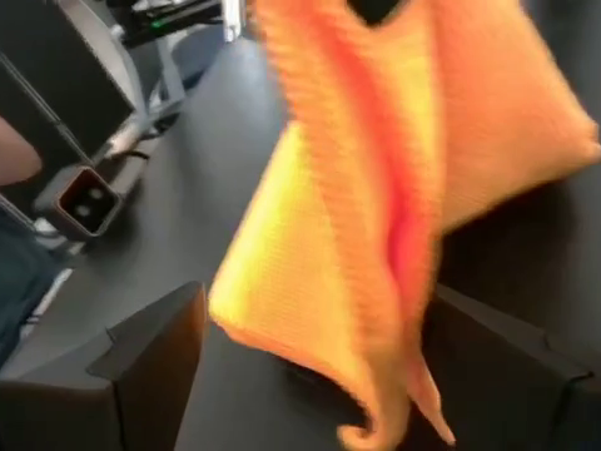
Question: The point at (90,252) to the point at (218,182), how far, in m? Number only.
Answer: 0.112

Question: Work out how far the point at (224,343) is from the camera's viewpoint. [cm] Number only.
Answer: 20.2

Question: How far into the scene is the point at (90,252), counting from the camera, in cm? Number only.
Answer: 29.8

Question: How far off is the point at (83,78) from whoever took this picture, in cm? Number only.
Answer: 231.5

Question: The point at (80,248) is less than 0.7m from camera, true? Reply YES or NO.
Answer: YES

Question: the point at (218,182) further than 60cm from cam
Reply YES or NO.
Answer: NO

